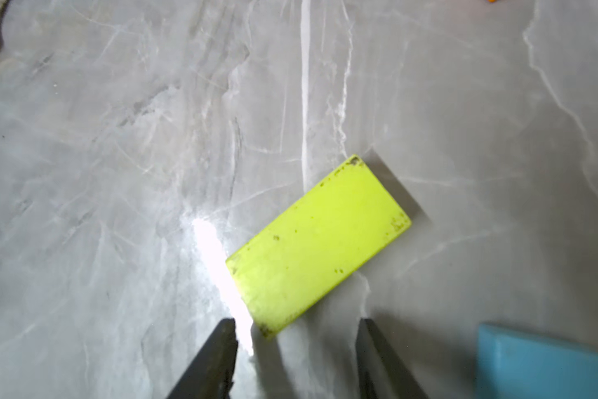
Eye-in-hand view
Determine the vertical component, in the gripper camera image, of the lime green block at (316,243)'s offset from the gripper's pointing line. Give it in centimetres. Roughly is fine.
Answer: up by 3 centimetres
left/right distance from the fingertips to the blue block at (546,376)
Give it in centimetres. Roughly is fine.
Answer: right by 7 centimetres
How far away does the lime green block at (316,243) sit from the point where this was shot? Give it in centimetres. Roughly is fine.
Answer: approximately 9 centimetres
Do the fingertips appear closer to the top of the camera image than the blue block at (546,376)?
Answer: yes
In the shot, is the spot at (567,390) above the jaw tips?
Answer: no
